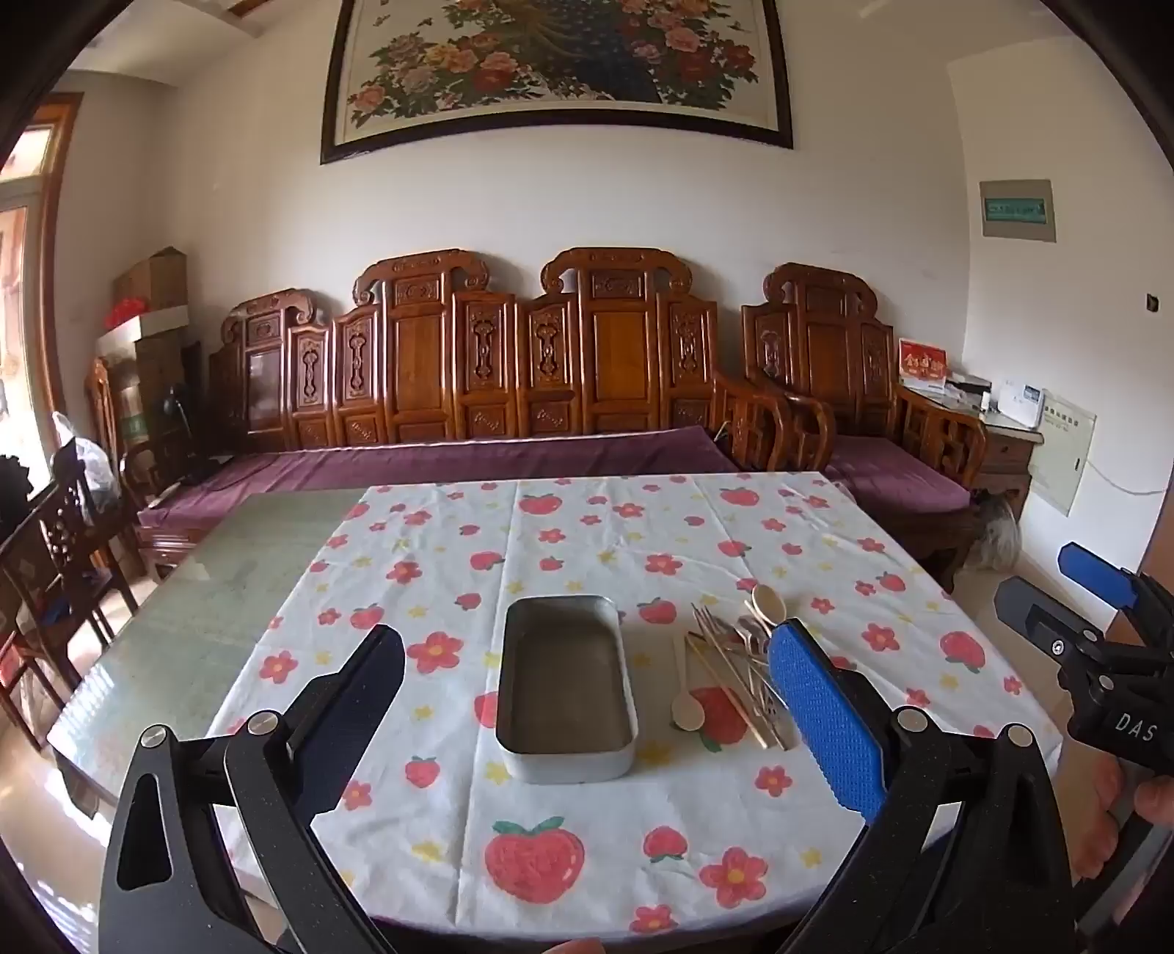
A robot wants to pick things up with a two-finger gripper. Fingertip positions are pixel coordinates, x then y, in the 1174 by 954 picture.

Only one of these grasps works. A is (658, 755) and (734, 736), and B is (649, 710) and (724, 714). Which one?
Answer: B

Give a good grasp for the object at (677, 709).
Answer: [[661, 716], [712, 717]]

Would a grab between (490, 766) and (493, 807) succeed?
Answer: No

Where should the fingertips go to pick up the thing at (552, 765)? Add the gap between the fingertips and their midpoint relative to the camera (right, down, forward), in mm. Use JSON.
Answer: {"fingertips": [[572, 751], [582, 793]], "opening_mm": 43, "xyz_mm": [-8, 232, 335]}

